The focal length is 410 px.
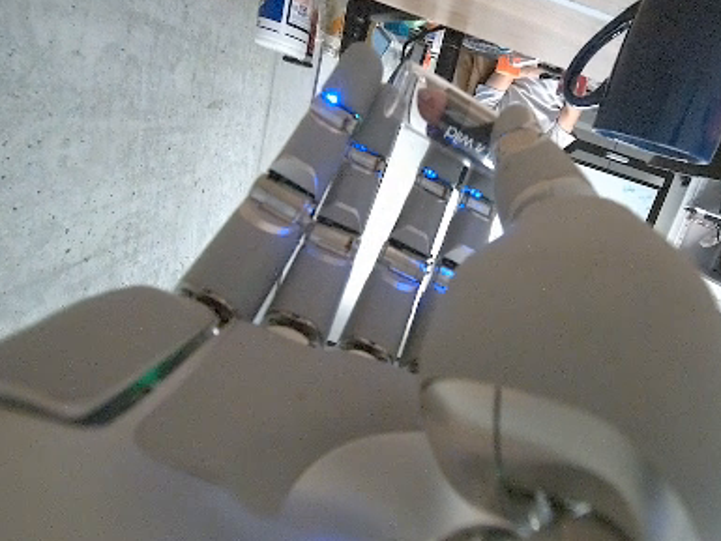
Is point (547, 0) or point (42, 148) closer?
point (547, 0)

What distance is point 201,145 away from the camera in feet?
3.822

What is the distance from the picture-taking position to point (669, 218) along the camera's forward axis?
6.847ft

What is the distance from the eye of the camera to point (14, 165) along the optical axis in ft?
2.079

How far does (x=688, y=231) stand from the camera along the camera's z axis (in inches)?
79.82

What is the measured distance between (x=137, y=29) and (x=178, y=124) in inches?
9.60

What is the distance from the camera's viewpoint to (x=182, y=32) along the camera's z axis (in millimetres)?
938

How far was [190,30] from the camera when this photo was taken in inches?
37.92

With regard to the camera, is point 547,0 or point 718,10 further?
point 547,0

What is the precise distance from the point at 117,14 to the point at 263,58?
0.763 m

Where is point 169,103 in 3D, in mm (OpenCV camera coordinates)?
(-393, -331, 961)

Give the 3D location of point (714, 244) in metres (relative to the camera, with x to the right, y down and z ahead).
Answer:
(1.956, -0.132, 1.986)

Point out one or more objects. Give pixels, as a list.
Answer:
- small lipstick [457, 118]

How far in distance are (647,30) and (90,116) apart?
796 mm

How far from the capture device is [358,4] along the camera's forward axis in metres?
0.776

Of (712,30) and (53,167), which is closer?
(712,30)

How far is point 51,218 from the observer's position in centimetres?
72.6

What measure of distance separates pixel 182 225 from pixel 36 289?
46.8 centimetres
